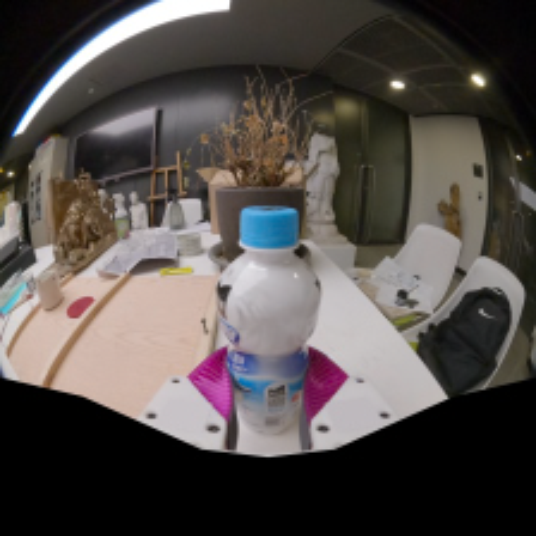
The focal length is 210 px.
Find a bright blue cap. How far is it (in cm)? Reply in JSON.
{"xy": [271, 228], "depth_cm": 8.8}
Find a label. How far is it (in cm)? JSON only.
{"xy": [269, 384], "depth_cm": 10.3}
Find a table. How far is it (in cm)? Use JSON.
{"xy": [132, 336], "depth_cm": 27.4}
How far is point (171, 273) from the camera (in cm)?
49.4
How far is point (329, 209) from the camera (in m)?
2.241
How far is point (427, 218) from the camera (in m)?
2.856
